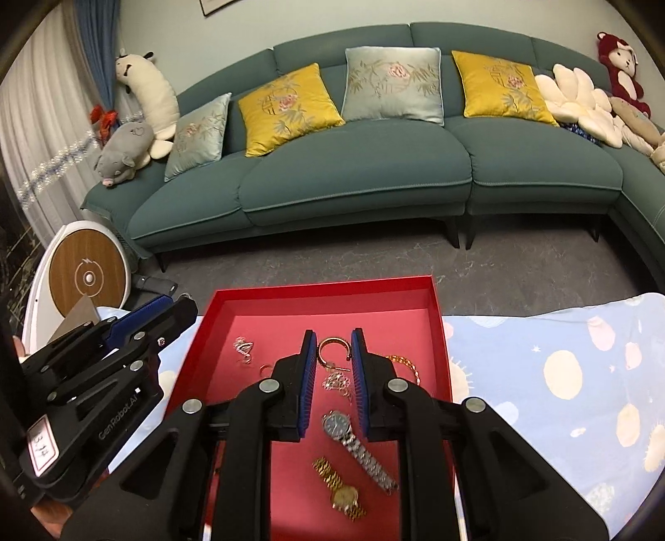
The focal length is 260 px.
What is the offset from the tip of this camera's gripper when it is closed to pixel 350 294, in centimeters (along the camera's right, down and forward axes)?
(1.6, -1.3, 12.1)

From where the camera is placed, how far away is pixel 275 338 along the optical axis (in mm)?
268

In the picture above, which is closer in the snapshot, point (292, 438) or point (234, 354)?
point (292, 438)

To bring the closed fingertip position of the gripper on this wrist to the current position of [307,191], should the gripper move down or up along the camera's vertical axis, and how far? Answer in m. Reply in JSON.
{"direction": "up", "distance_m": 0.253}

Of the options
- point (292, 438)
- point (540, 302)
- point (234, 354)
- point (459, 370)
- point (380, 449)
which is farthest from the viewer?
point (540, 302)

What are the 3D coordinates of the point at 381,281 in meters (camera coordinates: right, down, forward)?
(0.045, 0.010, 0.233)

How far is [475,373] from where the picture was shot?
188mm

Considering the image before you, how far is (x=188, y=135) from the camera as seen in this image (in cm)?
99.2

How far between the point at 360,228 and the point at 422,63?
29.99 inches

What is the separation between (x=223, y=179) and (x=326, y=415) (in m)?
0.855

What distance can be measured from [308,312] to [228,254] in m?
0.992

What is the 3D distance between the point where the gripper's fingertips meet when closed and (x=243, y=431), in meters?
0.078

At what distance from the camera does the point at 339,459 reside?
6.50 inches

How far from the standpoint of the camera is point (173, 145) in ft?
3.466

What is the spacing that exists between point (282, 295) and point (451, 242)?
767 mm

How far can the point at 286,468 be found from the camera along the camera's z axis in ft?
0.542

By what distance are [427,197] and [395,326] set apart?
0.508 metres

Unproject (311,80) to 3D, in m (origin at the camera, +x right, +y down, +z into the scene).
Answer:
(-0.095, -0.824, 0.891)

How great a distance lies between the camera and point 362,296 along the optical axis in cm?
25.0

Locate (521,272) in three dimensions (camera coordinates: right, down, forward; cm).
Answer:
(62.8, 0.9, 68.5)

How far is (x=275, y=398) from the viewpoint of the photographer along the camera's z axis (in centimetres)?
7.3

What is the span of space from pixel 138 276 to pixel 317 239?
3.237 ft

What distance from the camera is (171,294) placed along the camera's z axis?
1030 millimetres

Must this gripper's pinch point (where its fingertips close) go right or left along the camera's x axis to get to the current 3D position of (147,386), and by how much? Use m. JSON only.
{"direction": "left", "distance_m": 0.072}

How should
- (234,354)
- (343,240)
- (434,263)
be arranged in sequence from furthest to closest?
1. (343,240)
2. (434,263)
3. (234,354)

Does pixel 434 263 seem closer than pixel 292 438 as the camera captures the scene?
No

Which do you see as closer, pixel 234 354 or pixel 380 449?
pixel 380 449
